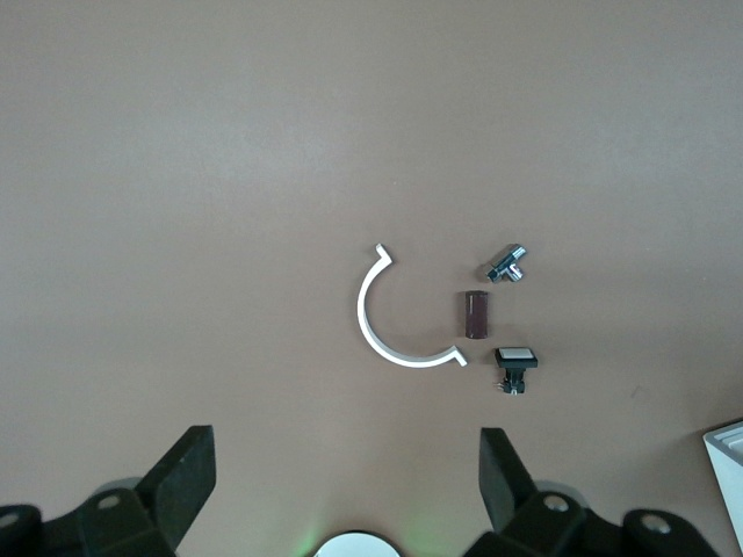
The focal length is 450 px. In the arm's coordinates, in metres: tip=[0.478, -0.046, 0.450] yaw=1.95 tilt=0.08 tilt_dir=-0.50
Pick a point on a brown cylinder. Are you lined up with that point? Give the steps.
Brown cylinder: pixel (476, 298)
Spot straight below the gripper: (389, 281)
Offset right in the image ≈ 0.114 m
Offset up in the image ≈ -0.021 m
Image right, in the arm's axes = (cos(yaw), sin(yaw)) = (cos(1.95), sin(1.95)) = (-0.370, 0.929)
Image up, in the arm's axes = (-sin(yaw), cos(yaw)) = (-0.929, -0.370)
Move = offset right × image right + offset up × image up = 0.114 × (-0.370, 0.929) + (-0.021) × (-0.929, -0.370) = (-0.023, 0.114) m
New position = tip + move = (0.478, -0.046) + (-0.023, 0.114) = (0.455, 0.068) m
Distance to move = √((-0.023)² + 0.114²) = 0.116 m
Lined up (within 0.02 m)? 0.116 ≥ 0.02, so no
